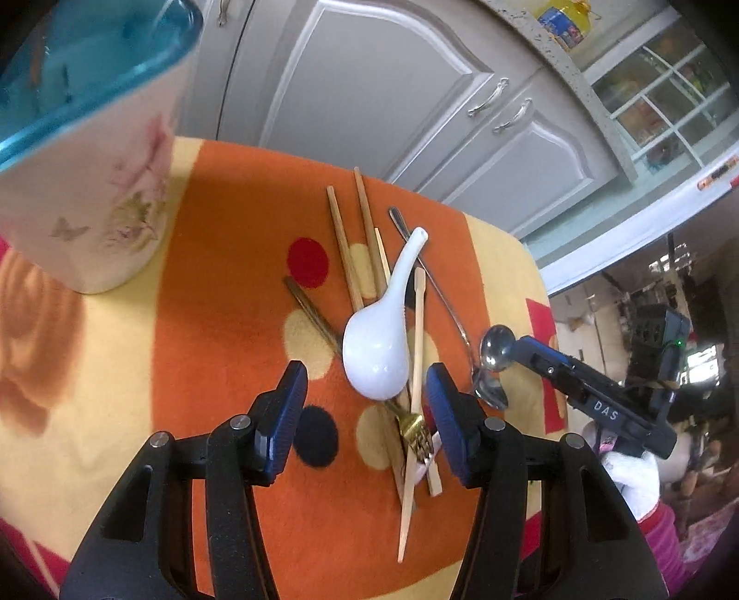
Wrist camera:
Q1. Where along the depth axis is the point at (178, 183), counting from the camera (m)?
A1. 0.152

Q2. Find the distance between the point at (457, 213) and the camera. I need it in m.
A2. 0.286

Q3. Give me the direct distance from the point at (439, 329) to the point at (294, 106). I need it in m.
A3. 0.436

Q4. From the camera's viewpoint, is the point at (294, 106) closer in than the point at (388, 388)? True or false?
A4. False

